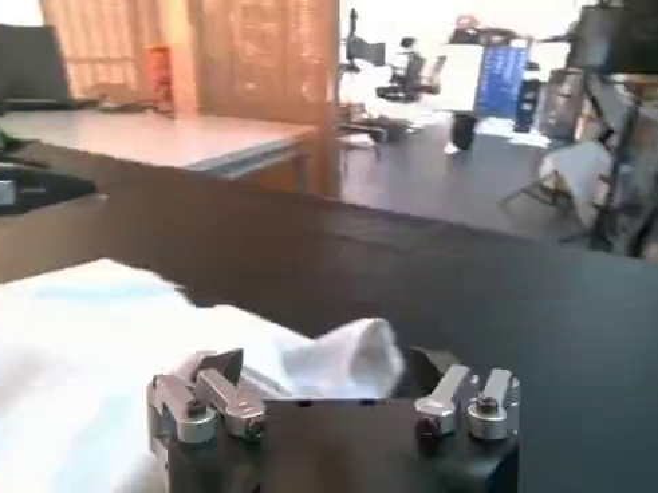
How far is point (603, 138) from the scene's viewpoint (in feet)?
11.310

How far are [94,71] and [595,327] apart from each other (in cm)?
200.2

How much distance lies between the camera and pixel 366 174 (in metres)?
3.975

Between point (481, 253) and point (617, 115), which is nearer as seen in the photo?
point (481, 253)

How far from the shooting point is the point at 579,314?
396 millimetres

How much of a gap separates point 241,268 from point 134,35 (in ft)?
5.363

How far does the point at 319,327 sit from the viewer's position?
14.32 inches

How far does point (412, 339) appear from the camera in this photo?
35.3cm

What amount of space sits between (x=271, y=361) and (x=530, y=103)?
6.639 metres

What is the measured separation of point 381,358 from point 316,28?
1.352 metres

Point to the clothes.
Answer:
(77,348)

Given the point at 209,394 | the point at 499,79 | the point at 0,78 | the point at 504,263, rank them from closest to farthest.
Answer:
the point at 209,394 < the point at 504,263 < the point at 0,78 < the point at 499,79

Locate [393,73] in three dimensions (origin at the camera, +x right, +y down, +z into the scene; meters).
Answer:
(0.853, -2.323, 6.030)

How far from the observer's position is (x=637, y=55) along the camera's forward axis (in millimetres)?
1813

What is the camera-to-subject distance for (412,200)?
10.910 ft

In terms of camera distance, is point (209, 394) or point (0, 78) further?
point (0, 78)

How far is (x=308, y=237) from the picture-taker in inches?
20.77

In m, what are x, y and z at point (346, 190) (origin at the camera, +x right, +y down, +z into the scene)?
(0.130, -0.432, 3.492)
